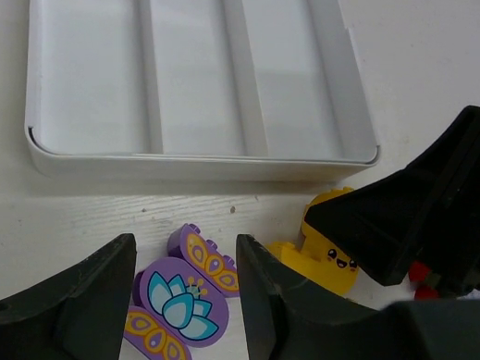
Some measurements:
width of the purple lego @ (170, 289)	3.7 centimeters
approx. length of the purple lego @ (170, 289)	6.3 centimeters
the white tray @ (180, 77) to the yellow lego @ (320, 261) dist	18.2 centimeters
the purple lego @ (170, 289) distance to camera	22.2 centimeters
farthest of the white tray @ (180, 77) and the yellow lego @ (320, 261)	the white tray
